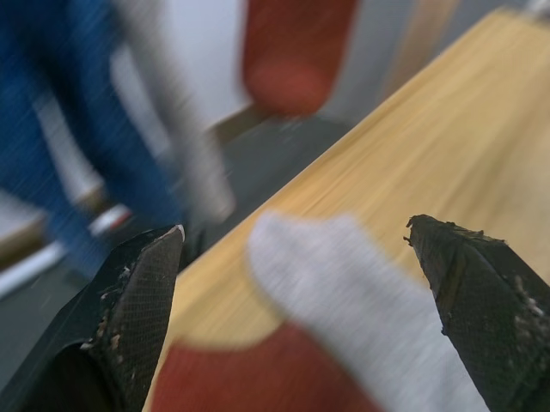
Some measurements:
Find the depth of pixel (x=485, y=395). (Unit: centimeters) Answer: I'd say 7.0 centimeters.
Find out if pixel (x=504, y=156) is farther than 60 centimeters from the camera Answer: No.
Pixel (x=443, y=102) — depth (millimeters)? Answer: 326 millimeters, roughly.
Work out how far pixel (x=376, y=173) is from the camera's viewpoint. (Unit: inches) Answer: About 10.4 inches.
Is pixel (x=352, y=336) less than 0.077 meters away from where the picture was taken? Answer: No.
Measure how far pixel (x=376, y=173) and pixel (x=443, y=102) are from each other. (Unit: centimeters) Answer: Roughly 13.0 centimeters in a straight line.
